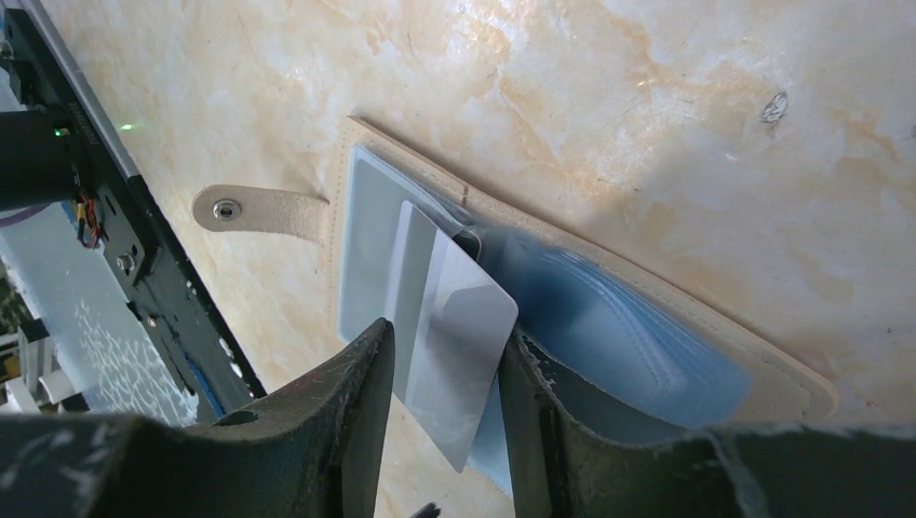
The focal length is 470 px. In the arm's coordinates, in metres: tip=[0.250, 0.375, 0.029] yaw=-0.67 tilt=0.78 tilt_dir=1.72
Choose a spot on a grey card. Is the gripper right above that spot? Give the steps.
Grey card: pixel (458, 344)
Spot straight below the gripper: (448, 325)
Offset right in the picture: about 0.004 m
Offset up in the picture: about -0.005 m
Picture right, in the arm's axes = (cos(yaw), sin(yaw)) = (cos(-0.67), sin(-0.67)) = (0.784, -0.621)
Picture up, in the arm's axes = (-sin(yaw), cos(yaw)) = (0.621, 0.784)
Move = offset right * picture right + offset up * picture up = 0.004 * (0.784, -0.621) + (-0.005) * (0.621, 0.784) = (0.000, -0.006) m
New position = tip + move = (0.250, 0.375) + (0.000, -0.006) = (0.250, 0.369) m
Distance to move = sqrt(0.000^2 + (-0.006)^2) = 0.006 m
Lined up (within 0.02 m)? 0.006 < 0.02, so yes
